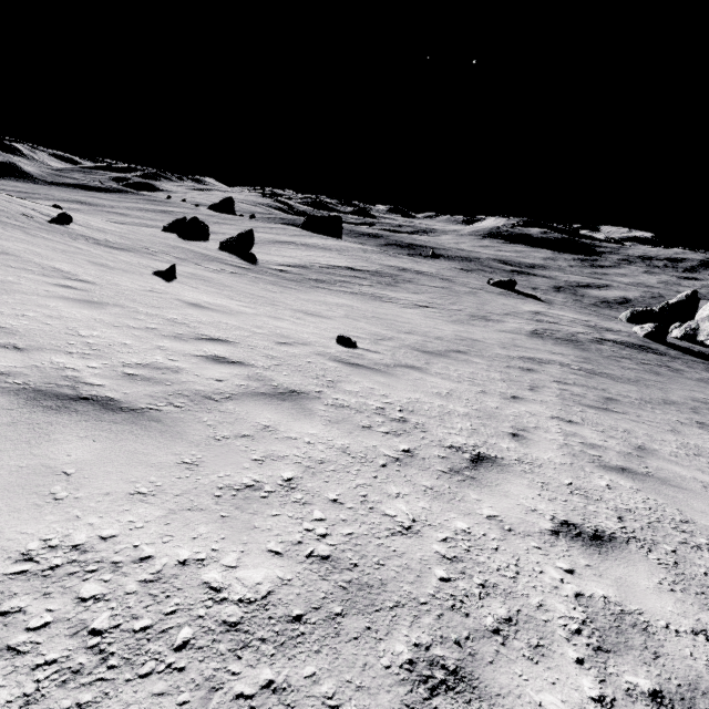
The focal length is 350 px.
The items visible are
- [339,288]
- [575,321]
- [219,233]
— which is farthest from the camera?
[219,233]

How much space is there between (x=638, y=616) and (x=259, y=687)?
7.04 feet

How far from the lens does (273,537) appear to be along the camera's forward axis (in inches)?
72.1

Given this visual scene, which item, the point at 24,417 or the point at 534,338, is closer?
the point at 24,417

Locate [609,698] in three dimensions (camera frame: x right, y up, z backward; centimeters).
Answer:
(107, -144, -148)

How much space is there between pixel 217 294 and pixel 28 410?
9.36 meters

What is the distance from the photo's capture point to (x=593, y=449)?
5078 mm

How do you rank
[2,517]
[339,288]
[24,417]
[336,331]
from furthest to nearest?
[339,288], [336,331], [24,417], [2,517]

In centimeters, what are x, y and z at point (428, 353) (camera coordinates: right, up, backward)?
(203, 2, -978)

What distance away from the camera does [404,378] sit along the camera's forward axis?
20.7 feet

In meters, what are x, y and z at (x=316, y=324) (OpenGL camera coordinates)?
(-1.12, 0.89, -10.37)

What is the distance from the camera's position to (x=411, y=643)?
1.47 metres

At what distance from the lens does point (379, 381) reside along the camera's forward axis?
220 inches

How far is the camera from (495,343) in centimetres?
1427

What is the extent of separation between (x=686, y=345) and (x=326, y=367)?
3700 centimetres

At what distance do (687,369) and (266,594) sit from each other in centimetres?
2421

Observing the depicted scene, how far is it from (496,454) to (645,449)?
3.81 m

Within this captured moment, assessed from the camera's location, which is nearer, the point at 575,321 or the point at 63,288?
the point at 63,288

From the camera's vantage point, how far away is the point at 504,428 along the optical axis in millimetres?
4930

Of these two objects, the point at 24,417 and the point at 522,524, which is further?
the point at 522,524

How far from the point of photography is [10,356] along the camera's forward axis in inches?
119

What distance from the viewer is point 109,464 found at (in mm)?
2021

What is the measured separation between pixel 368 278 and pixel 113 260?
1946 centimetres
